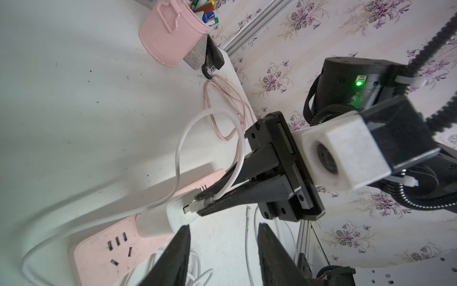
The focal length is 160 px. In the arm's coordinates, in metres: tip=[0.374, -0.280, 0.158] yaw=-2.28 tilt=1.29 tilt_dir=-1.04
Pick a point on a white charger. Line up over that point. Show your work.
White charger: at (159, 222)
Going straight down, the gripper lands at: (135, 250)
Offset right in the picture ~ -0.004 m
Offset up in the picture ~ 0.017 m
Picture right, in the arm's axes = (cos(yaw), sin(yaw)) = (cos(-2.28), sin(-2.28)) = (-0.651, -0.759)
Picture up, in the arm's axes = (-sin(yaw), cos(yaw)) = (0.759, -0.651)
Move = offset right * picture right + offset up * picture up = -0.004 * (-0.651, -0.759) + 0.017 * (0.759, -0.651) = (0.016, -0.008) m
Target = tip + move = (0.374, -0.280) + (0.016, -0.008) = (0.390, -0.288) m
Length of the move = sqrt(0.016**2 + (-0.008)**2) = 0.018 m
Lined up already (within 0.02 m)? 0.018 < 0.02, so yes
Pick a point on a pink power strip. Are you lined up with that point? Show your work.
Pink power strip: at (107, 255)
Going straight down, the gripper lands at: (135, 250)
Offset right in the picture ~ -0.024 m
Offset up in the picture ~ -0.005 m
Picture right, in the arm's axes = (cos(yaw), sin(yaw)) = (cos(-2.28), sin(-2.28)) = (-0.651, -0.759)
Picture up, in the arm's axes = (-sin(yaw), cos(yaw)) = (0.759, -0.651)
Move = offset right * picture right + offset up * picture up = -0.024 * (-0.651, -0.759) + (-0.005) * (0.759, -0.651) = (0.012, 0.021) m
Target = tip + move = (0.374, -0.280) + (0.012, 0.021) = (0.386, -0.259) m
Length of the move = sqrt(0.012**2 + 0.021**2) = 0.024 m
Lined up (within 0.02 m)? 0.024 >= 0.02, so no
